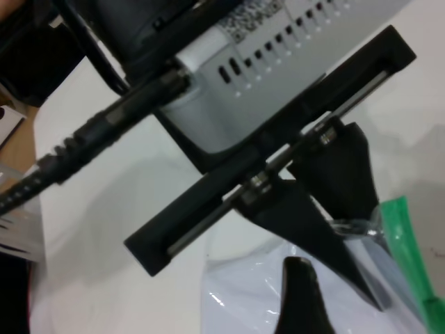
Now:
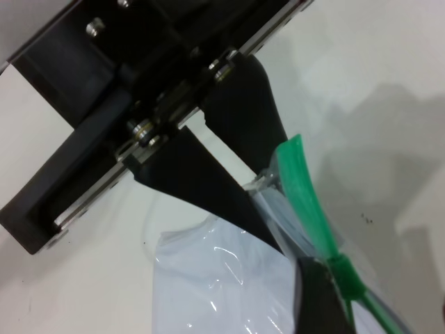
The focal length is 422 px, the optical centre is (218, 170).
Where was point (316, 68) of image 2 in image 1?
[382, 101]
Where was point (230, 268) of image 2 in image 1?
hidden
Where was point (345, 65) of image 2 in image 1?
[411, 101]
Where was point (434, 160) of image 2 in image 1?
out of view
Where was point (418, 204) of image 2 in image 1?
out of view
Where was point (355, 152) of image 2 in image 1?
[421, 185]
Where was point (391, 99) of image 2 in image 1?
out of view
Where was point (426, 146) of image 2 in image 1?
out of view
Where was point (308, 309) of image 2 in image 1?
on the gripper
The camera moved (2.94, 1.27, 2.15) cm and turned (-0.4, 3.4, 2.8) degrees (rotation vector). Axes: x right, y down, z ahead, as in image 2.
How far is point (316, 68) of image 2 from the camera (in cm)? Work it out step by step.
Same point in image 1: (382, 101)
Lens distortion: small
With the camera's turn undone = (382, 101) rotated by (0.4, -3.4, -2.8) degrees = (350, 92)
Disparity in x = 350 - 316 = 34 px
Pixels from centre = 350 - 218 = 132 px
Depth = (focal length * move right - pixels from centre * move ahead) / disparity = (422 * 2.94 - 132 * 2.15) / 34 = (1240.68 - 283.8) / 34 = 956.88 / 34 = 28.1 cm
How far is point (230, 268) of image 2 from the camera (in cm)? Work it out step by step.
Same point in image 1: hidden, so can't triangulate
Depth by eye: about 26.4 cm
